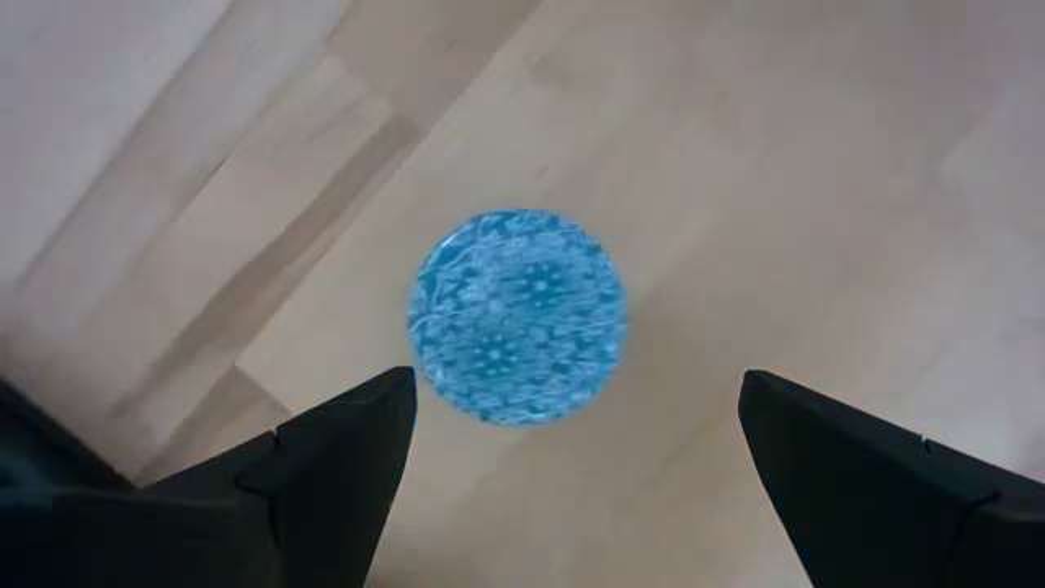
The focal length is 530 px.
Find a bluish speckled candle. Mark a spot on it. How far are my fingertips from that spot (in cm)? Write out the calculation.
Where the fingertips would meet: pixel (576, 391), depth ≈ 11.0 cm
Bluish speckled candle: pixel (518, 319), depth ≈ 14.7 cm
Ahead = object depth - fingertip depth = 14.7 - 11.0 = 3.7 cm
Right of the fingertips ≈ -1.3 cm
Down from the fingertips ≈ -1.3 cm
Distance = sqrt(ahead^2 + right^2 + down^2) = sqrt(3.7^2 + (-1.3)^2 + (-1.3)^2) = 4.1 cm
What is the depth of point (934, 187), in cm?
18.7
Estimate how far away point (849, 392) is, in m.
0.191
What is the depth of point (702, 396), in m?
0.190
